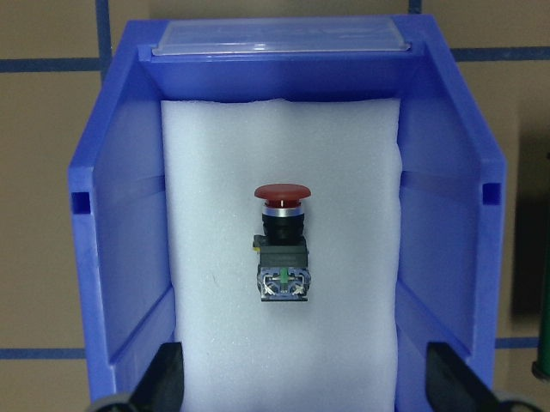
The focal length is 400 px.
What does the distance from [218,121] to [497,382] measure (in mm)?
327

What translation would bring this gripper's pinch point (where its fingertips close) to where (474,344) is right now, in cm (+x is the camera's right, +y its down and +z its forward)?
(8.4, 1.0, 3.4)

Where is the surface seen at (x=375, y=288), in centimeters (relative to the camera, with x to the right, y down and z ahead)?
(7.5, 6.2, 30.5)

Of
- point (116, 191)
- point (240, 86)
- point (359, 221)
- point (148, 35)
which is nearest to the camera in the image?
point (116, 191)

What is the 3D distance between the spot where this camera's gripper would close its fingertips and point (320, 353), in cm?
16.3

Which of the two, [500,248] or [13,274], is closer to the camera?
[500,248]

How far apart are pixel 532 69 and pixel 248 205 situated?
24.7cm

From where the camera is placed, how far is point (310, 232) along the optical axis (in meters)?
0.30

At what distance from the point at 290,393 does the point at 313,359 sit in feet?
0.11

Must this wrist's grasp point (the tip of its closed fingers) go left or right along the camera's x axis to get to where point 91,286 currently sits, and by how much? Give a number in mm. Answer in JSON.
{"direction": "left", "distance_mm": 101}

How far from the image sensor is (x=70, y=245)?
0.33m

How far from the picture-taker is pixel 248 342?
1.016 ft

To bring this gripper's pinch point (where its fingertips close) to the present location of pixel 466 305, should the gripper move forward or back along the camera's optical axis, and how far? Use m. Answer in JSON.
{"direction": "forward", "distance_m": 0.041}

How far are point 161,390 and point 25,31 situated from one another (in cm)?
31.2

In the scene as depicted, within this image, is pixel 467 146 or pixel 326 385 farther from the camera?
pixel 326 385

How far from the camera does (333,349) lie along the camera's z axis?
0.31 metres

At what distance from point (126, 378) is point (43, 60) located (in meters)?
0.25

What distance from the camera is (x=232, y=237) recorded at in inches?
11.77

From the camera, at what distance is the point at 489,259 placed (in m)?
0.19

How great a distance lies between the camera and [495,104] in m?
0.32

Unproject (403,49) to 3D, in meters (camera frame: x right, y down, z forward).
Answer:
(0.078, -0.098, 0.246)

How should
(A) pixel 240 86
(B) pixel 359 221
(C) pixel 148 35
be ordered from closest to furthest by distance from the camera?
1. (C) pixel 148 35
2. (A) pixel 240 86
3. (B) pixel 359 221

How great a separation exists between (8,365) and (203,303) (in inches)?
7.56

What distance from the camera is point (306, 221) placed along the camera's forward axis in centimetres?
29.8

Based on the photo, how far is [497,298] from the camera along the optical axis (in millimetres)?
190

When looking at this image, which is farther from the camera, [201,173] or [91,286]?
[201,173]

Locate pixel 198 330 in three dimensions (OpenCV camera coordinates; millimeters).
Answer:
(-61, 95, 308)
